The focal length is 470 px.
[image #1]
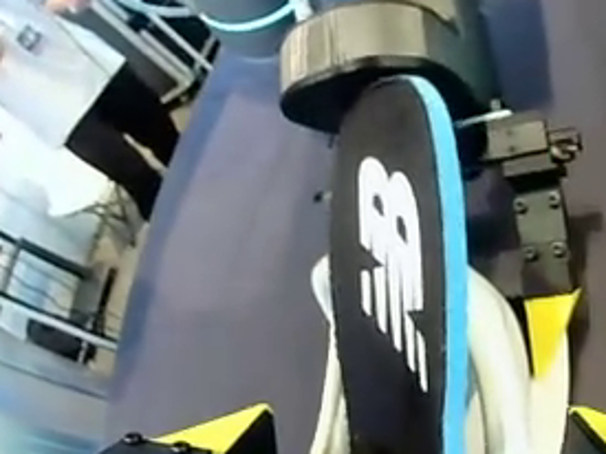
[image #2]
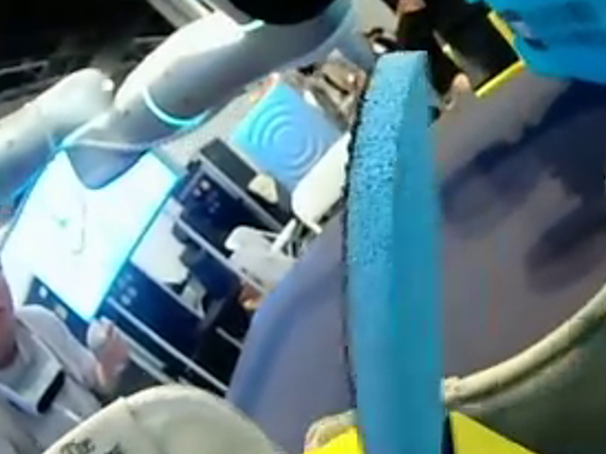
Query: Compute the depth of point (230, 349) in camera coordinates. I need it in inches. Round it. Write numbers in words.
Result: one hundred twenty-nine inches
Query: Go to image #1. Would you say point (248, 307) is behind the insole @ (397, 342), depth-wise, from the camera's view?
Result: yes
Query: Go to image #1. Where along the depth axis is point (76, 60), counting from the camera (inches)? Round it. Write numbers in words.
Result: fifty inches
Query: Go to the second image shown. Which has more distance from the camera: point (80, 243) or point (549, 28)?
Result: point (80, 243)
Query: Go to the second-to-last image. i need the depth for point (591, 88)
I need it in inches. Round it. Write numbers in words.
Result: ten inches
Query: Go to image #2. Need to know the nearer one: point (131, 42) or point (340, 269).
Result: point (340, 269)
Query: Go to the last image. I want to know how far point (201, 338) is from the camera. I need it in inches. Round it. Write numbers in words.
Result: one hundred nineteen inches
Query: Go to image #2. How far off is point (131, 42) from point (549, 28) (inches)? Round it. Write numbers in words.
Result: two hundred eighty-nine inches
